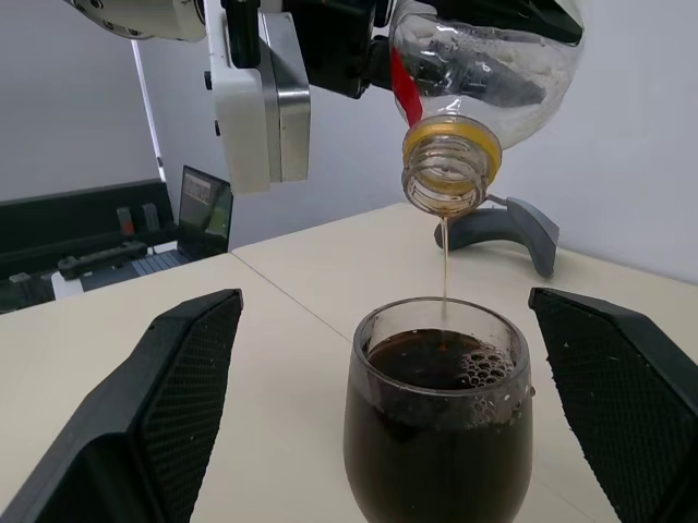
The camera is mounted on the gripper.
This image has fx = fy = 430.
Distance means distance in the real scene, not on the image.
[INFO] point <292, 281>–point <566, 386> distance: 20.0 inches
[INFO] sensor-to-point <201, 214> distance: 37.7 inches
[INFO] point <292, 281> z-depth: 23.0 inches
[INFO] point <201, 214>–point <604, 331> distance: 37.8 inches
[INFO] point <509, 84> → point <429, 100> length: 1.1 inches
